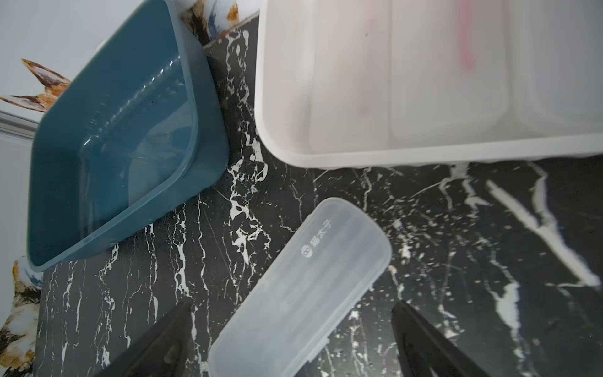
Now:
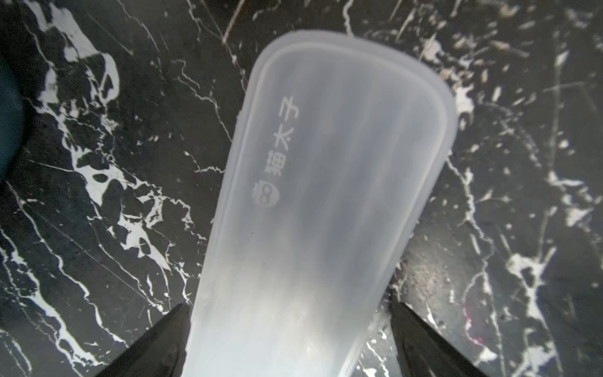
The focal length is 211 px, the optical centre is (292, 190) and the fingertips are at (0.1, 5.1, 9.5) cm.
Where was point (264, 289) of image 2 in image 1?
[288, 295]
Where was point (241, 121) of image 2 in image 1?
[308, 216]
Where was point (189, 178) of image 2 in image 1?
[276, 227]
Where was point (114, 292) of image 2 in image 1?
[217, 262]
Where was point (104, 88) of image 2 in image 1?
[258, 175]
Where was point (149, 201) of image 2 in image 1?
[254, 228]
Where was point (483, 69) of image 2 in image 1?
[417, 242]
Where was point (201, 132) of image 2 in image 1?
[289, 210]
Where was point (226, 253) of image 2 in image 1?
[278, 269]
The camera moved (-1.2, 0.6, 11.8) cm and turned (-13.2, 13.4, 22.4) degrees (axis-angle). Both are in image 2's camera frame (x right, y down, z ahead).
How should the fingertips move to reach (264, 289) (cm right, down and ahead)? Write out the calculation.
Same point in image 1: (288, 295)
Lens distortion: small, but non-square pixels can throw off triangulation
Depth ≈ 11.2 cm
Right of the camera ≈ -1.5 cm
Down from the camera ≈ 4.9 cm
Offset = (right, down, depth) - fingertips = (-1.5, 4.9, 11.2) - (0.1, 5.1, 9.5) = (-1.6, -0.2, 1.7) cm
Would closing now pinch that exact spot? no
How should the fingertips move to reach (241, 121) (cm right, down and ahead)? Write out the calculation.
Same point in image 1: (308, 216)
Lens distortion: small, but non-square pixels can throw off triangulation
Depth ≈ 10.0 cm
Right of the camera ≈ -2.4 cm
Down from the camera ≈ -3.0 cm
Offset = (right, down, depth) - fingertips = (-2.4, -3.0, 10.0) - (0.1, 5.1, 9.5) = (-2.5, -8.1, 0.5) cm
Would closing now pinch that exact spot? no
